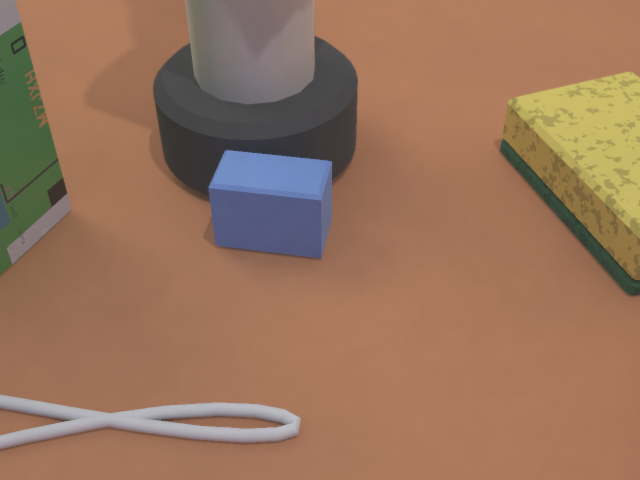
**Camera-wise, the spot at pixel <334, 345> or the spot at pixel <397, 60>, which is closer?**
the spot at pixel <334, 345>

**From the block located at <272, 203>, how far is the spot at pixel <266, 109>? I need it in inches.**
1.5 inches

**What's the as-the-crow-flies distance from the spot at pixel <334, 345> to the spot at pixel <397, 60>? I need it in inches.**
6.7 inches

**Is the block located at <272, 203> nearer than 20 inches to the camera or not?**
yes

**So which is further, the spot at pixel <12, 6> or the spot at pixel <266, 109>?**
the spot at pixel <266, 109>

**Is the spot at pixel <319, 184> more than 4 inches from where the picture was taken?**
yes

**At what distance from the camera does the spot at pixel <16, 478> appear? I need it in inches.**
8.8 inches

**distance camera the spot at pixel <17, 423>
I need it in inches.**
9.3 inches

